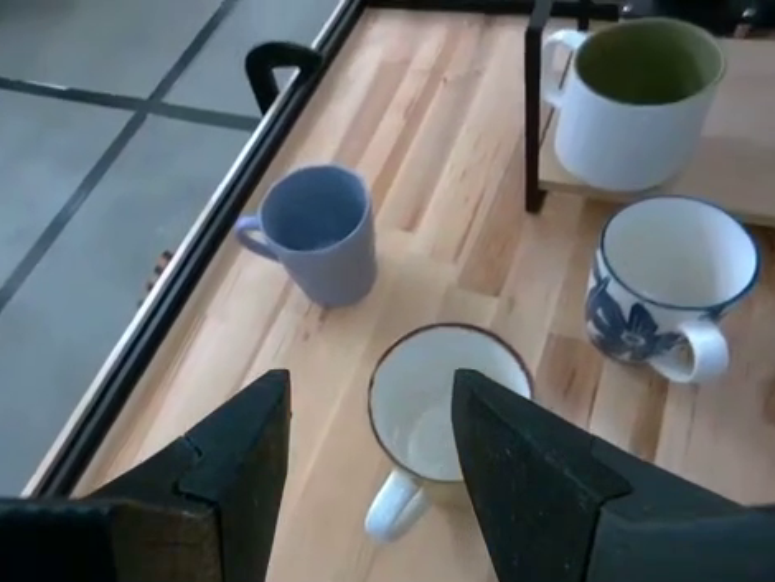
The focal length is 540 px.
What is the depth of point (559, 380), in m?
0.41
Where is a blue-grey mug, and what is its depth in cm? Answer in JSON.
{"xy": [314, 220], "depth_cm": 46.0}
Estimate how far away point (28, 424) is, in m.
1.54
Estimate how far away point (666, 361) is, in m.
0.35
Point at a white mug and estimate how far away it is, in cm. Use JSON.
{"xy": [442, 348], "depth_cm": 32.0}
